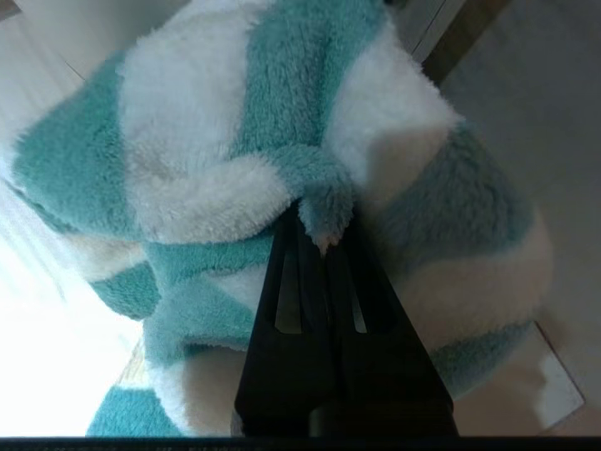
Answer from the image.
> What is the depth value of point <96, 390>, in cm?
The camera is 20.9 cm from point <96, 390>.
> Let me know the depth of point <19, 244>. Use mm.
Approximately 217 mm.
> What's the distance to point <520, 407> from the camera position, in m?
0.228 m or so.
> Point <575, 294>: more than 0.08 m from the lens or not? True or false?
True
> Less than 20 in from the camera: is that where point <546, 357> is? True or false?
True
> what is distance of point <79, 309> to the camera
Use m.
It's about 0.214 m away.
